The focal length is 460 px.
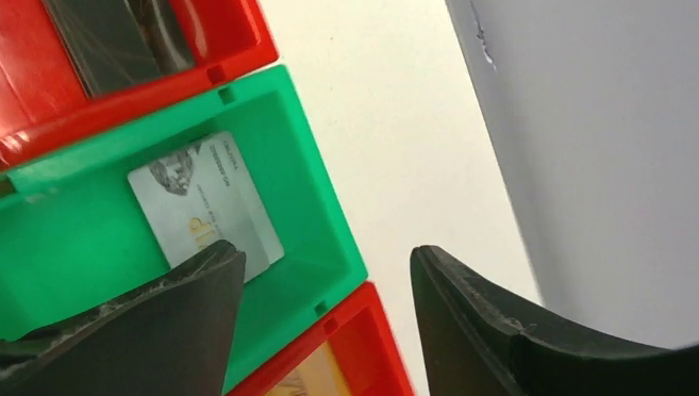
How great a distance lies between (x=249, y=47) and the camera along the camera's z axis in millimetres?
205

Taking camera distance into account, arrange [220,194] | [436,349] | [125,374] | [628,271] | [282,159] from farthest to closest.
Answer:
[628,271] > [220,194] > [282,159] > [436,349] > [125,374]

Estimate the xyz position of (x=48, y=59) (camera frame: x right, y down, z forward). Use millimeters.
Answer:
(-145, -67, 215)

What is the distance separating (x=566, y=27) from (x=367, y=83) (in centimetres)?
17.3

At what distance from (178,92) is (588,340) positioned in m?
0.166

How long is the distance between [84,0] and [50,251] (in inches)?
4.87

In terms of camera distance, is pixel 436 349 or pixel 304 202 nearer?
pixel 436 349

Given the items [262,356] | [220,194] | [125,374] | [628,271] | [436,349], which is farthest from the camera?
[628,271]

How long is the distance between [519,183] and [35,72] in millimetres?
420

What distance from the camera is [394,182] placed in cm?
36.5

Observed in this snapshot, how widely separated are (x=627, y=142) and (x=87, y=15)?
40.0cm

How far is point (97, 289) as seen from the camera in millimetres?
229

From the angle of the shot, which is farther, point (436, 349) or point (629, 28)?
point (629, 28)

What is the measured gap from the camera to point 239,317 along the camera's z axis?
0.240 metres

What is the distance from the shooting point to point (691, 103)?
0.340 meters

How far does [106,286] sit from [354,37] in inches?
9.24

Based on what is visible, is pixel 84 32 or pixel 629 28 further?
pixel 629 28

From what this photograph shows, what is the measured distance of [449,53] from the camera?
1.324 ft

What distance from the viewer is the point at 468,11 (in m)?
0.422

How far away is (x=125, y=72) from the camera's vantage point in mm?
228

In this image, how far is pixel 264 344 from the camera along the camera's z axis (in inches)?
8.24

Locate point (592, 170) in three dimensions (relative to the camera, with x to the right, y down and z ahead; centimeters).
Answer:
(22.2, -2.5, 42.5)

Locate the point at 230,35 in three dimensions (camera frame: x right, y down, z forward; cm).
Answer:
(-5.7, -7.7, 21.6)
